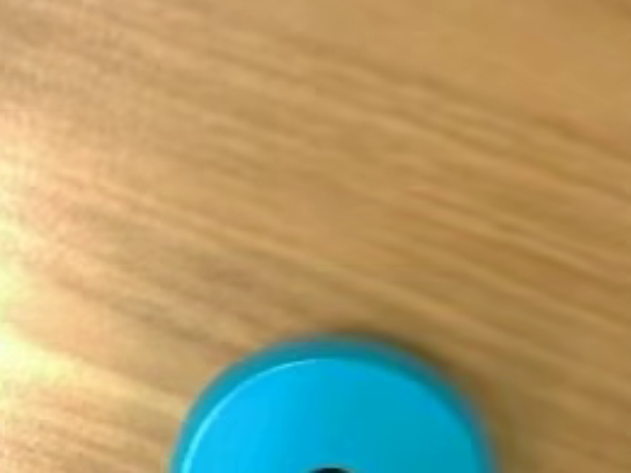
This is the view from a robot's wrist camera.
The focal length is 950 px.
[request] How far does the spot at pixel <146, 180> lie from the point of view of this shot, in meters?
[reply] 0.19 m
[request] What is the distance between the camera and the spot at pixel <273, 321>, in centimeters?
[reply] 19 cm
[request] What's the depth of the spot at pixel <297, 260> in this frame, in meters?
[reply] 0.19 m
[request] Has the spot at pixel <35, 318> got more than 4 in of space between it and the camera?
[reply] Yes
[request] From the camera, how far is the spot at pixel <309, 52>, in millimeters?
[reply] 192 mm
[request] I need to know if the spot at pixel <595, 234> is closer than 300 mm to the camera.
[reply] Yes
